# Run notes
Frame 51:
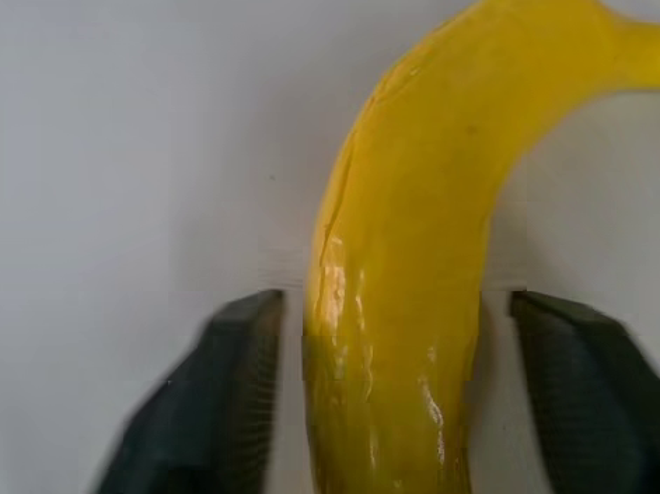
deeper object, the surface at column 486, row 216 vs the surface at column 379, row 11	the surface at column 379, row 11
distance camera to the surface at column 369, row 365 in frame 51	7.6 cm
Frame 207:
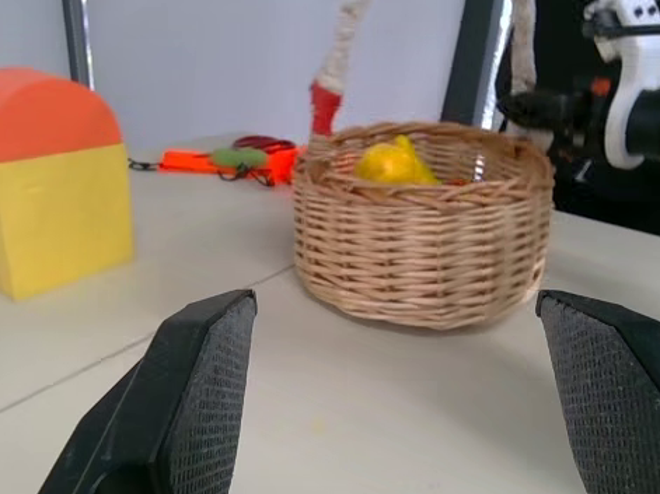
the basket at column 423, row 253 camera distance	35.6 cm
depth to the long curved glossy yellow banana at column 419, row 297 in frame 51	7.9 cm
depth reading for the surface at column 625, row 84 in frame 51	11.3 cm
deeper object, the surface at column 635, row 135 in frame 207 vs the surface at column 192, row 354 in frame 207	the surface at column 635, row 135 in frame 207
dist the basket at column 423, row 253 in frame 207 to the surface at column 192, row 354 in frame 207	29.4 cm
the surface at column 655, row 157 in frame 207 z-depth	36.5 cm
